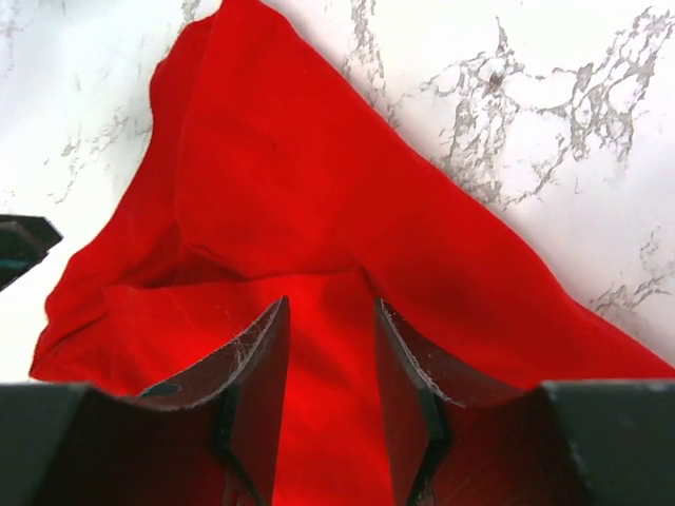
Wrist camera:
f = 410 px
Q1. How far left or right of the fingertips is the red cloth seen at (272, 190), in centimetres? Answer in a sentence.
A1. Centering the tool tip on the red cloth seen at (272, 190) calls for a sideways translation of 2.5 centimetres to the left.

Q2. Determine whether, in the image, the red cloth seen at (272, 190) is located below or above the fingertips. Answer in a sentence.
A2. The red cloth seen at (272, 190) appears above the fingertips in the image.

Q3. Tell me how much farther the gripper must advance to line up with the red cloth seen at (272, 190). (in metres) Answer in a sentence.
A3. Only counting the approach direction, the red cloth seen at (272, 190) is forward of the fingertip plane by 0.056 metres.

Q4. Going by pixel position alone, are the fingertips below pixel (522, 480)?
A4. No.

